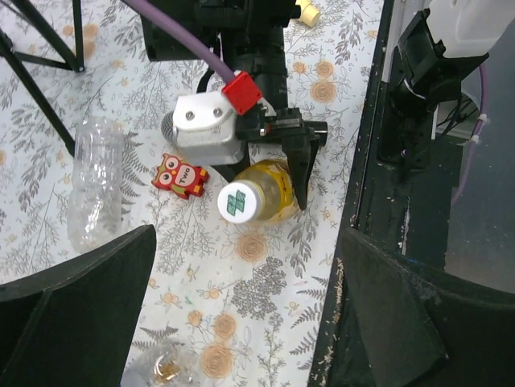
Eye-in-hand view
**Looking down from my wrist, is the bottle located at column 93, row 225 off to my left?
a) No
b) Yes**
b)

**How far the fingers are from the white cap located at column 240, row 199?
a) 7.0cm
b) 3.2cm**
a)

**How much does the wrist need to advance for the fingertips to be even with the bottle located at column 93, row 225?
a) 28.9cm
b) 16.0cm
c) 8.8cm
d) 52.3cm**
b)

